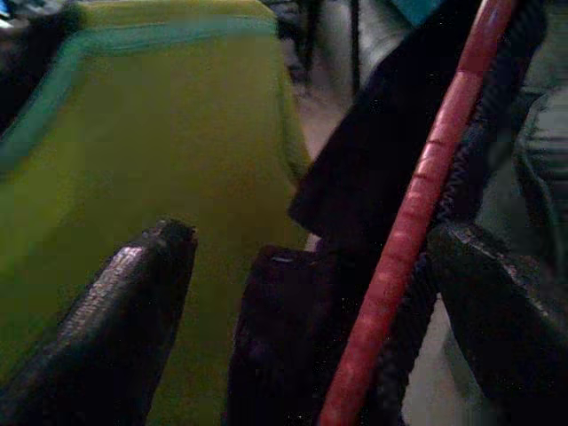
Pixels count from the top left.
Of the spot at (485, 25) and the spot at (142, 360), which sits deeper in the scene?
The spot at (485, 25)
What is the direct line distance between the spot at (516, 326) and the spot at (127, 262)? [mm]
75 mm
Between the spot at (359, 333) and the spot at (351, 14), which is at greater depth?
The spot at (351, 14)
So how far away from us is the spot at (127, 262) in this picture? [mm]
70 mm
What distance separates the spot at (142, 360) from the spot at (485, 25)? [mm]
120 mm
